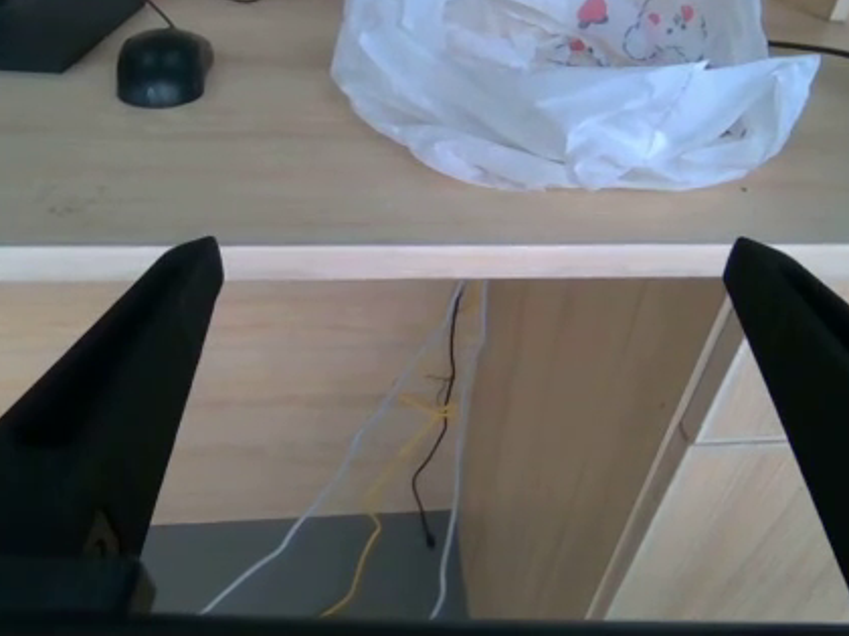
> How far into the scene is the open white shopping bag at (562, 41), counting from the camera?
About 516 millimetres.
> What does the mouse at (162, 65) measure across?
About 53 millimetres.
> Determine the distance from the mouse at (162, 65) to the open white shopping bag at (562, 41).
About 297 millimetres.
